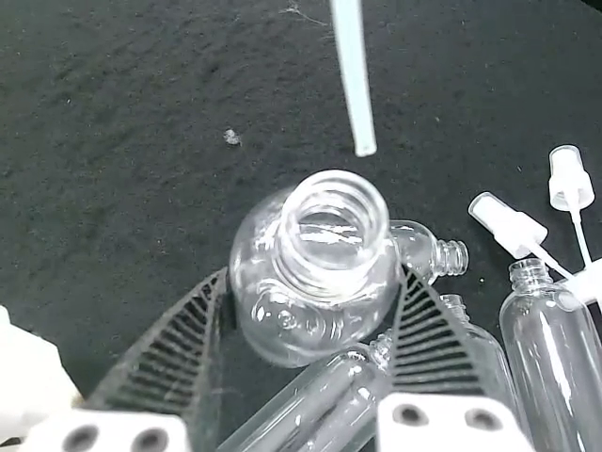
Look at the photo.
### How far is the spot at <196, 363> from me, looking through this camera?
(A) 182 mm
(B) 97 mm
B

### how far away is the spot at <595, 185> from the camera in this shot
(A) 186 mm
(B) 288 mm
B

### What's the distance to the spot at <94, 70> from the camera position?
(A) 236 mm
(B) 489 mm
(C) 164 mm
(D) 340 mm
D

